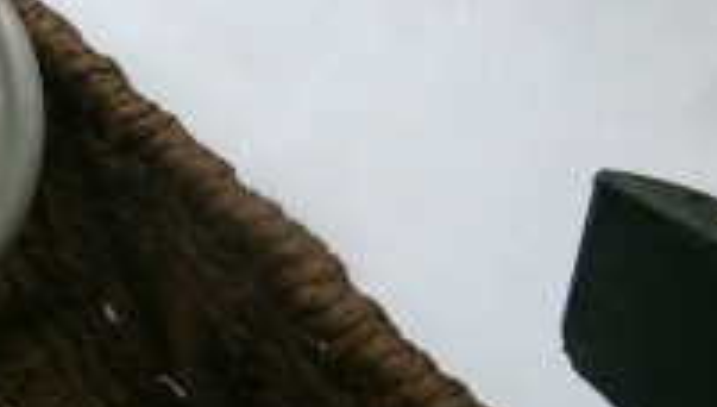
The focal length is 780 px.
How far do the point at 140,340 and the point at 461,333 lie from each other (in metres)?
0.100

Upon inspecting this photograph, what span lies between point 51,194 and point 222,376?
6.1 cm

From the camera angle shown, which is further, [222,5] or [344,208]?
[222,5]

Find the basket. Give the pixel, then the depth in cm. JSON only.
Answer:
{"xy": [312, 319], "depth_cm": 10.9}

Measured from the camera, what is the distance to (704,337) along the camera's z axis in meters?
0.085

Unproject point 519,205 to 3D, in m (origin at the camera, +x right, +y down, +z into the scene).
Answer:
(0.052, 0.001, 0.277)

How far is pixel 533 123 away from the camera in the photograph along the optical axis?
0.298m

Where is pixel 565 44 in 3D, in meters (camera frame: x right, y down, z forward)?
(0.076, -0.059, 0.323)

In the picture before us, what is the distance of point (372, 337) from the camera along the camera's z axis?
0.107 meters

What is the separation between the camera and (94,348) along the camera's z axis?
0.214 m

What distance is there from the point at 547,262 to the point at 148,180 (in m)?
0.171

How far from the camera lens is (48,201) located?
0.602 feet

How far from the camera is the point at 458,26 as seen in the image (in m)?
0.317

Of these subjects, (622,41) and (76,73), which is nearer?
(76,73)

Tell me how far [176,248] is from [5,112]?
0.037 metres

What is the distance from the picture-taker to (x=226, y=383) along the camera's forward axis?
0.164 m

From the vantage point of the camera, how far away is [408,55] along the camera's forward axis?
0.304m

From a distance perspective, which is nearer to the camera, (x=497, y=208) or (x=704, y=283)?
(x=704, y=283)

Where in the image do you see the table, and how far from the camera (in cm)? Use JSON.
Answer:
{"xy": [379, 30], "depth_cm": 30.9}

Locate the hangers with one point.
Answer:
(12, 87)
